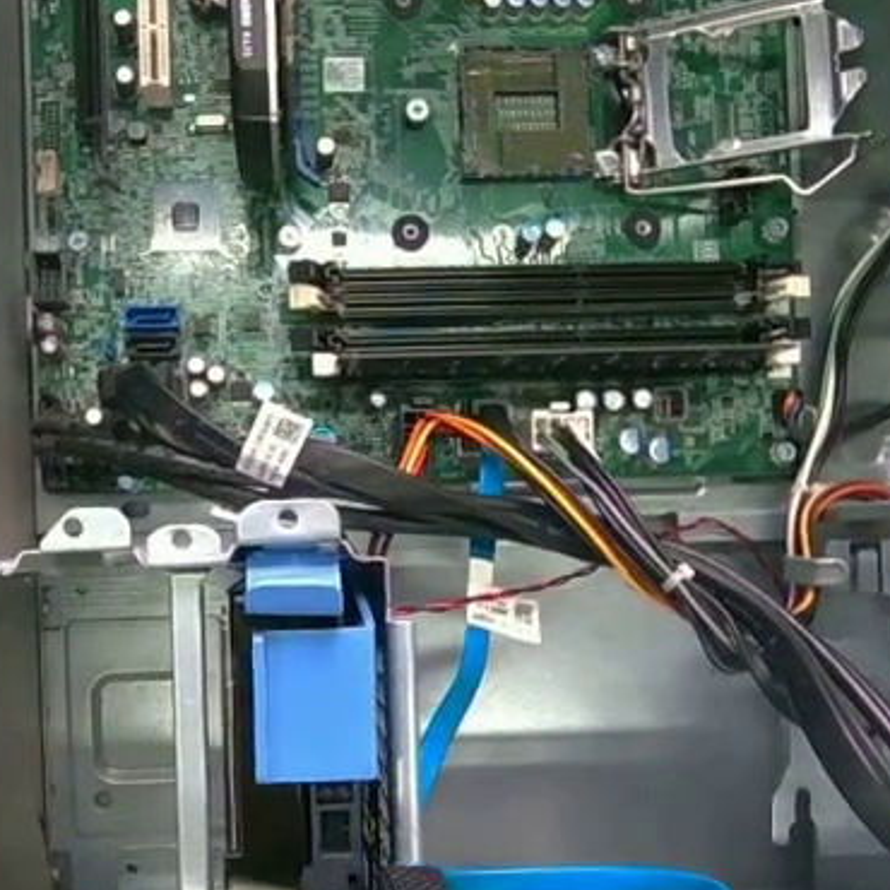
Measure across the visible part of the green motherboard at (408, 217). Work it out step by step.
Physical size ≈ 24.1 cm
Edges: (34, 217), (792, 217)
Size in the image = 792 - 34 = 758 px
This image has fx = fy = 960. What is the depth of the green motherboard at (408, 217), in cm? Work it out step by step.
Depth = focal length × physical size / size in the image = 960 × 24.1 / 758 = 30.5 cm
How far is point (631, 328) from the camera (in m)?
0.295
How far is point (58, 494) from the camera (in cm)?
30.2
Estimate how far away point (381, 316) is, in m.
0.292
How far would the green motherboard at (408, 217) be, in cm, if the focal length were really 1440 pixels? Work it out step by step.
Depth = focal length × physical size / size in the image = 1440 × 24.1 / 758 = 45.8 cm
